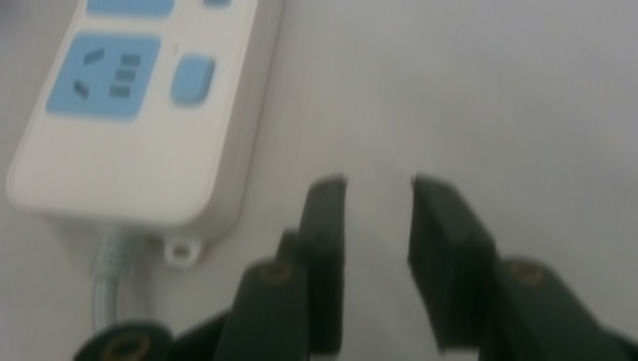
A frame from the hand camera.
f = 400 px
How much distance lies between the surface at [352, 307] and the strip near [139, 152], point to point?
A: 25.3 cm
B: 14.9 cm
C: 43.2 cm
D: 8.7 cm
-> D
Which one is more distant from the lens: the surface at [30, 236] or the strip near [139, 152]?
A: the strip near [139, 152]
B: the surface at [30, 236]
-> B
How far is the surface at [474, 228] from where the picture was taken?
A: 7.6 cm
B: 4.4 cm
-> A
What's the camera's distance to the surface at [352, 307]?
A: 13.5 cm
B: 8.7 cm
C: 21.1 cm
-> A
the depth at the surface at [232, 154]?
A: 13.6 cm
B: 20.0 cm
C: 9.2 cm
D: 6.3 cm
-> A
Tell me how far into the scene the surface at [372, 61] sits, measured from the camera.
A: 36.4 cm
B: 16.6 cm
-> B
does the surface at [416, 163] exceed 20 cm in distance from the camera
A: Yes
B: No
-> B
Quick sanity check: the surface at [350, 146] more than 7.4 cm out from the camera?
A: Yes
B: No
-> A
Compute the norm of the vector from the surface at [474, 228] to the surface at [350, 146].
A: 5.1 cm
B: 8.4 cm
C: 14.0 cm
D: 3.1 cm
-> B
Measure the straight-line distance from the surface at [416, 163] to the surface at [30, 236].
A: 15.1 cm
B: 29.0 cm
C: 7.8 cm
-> A
